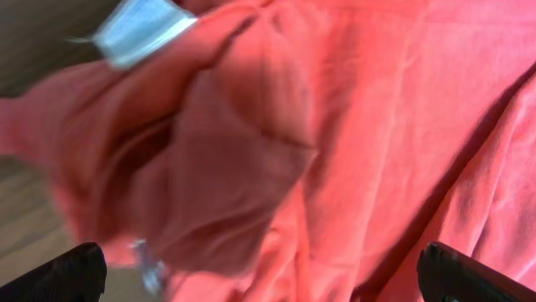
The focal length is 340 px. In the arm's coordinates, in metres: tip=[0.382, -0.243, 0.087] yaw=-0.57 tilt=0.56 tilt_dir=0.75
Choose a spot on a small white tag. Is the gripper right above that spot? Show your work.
Small white tag: at (148, 22)
Spot straight below the gripper: (250, 241)
Error right in the picture ≈ -0.040 m
Error up in the picture ≈ 0.080 m
Picture right, in the arm's axes = (cos(yaw), sin(yaw)) = (cos(-0.57), sin(-0.57)) = (0.842, -0.540)
Picture up, in the arm's axes = (-sin(yaw), cos(yaw)) = (0.540, 0.842)
Move = error right · picture right + error up · picture up = -0.040 · (0.842, -0.540) + 0.080 · (0.540, 0.842) = (0.010, 0.089) m
Goal = tip + move = (0.382, -0.243) + (0.010, 0.089) = (0.392, -0.154) m
Distance to move = √(0.010² + 0.089²) = 0.090 m
Lined up (within 0.02 m)? 0.090 ≥ 0.02, so no
